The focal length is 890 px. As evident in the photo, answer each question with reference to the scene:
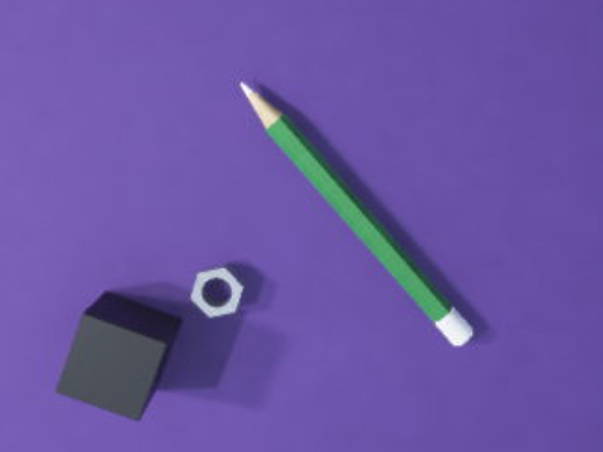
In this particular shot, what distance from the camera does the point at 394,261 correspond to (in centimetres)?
36.7

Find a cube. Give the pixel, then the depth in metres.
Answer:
(118, 355), 0.353 metres

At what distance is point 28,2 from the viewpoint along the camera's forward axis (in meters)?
0.365

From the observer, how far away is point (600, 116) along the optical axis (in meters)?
0.362

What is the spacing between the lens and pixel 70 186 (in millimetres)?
377

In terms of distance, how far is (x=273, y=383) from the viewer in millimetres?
389

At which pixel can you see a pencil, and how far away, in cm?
(361,219), 36.4 cm

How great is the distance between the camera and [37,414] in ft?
1.299

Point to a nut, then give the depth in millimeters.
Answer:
(217, 305), 376 millimeters

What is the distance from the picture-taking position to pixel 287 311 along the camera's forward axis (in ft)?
1.256
